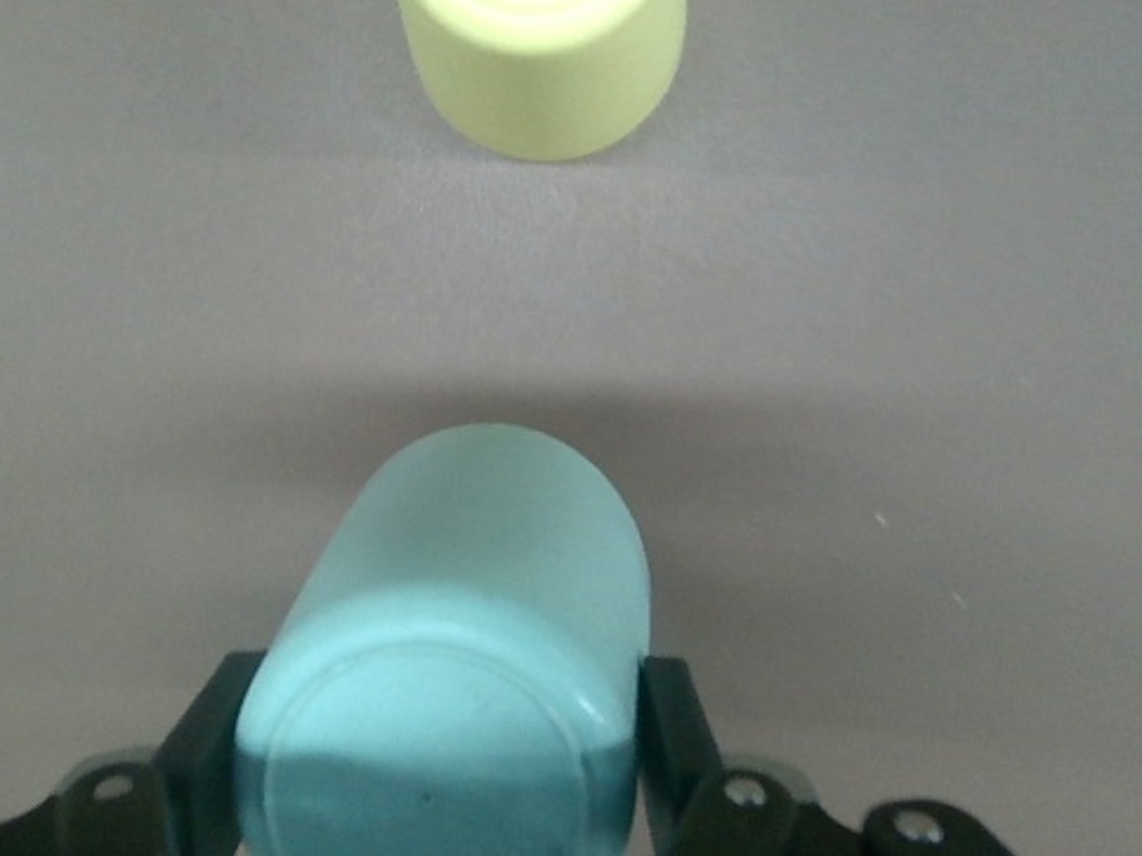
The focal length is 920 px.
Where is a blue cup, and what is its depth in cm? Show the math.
Pixel: (435, 777)
Edge pixels: (256, 677), (635, 677)
Size in the image = 635 - 256 = 379 px
Actual size ≈ 5.4 cm
Distance from the camera = focal length * actual size / size in the image = 920 * 5.4 / 379 = 13.1 cm
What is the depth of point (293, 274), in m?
0.26
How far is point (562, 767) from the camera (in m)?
0.12
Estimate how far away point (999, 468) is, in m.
0.25
